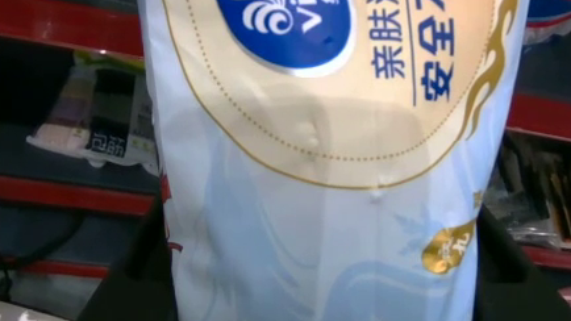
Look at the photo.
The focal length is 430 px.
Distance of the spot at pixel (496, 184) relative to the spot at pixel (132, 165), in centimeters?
Approx. 68.5 centimeters
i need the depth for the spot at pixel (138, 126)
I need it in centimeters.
Approx. 72.4 centimeters
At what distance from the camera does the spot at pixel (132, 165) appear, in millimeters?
Approx. 714 millimeters
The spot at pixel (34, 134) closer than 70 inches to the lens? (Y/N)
Y
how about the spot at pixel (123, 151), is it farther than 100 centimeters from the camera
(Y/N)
N
